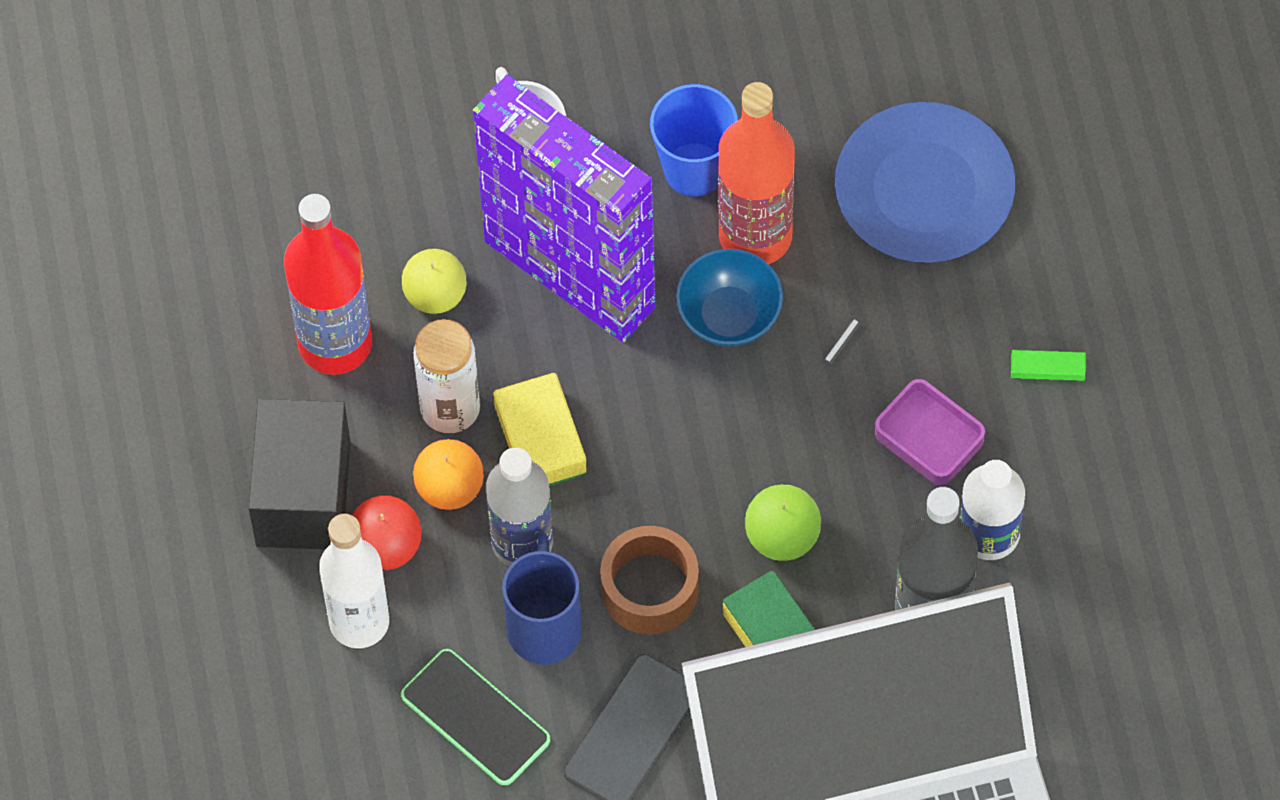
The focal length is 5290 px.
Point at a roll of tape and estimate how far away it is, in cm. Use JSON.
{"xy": [649, 545], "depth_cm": 530.3}
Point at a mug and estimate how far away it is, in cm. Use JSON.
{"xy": [542, 606], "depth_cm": 529.8}
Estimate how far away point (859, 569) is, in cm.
531.5
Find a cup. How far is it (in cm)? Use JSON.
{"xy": [691, 136], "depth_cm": 550.4}
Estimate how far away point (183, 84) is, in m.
5.557
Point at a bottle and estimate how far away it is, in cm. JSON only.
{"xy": [993, 508], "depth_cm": 521.9}
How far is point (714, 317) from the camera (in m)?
5.430
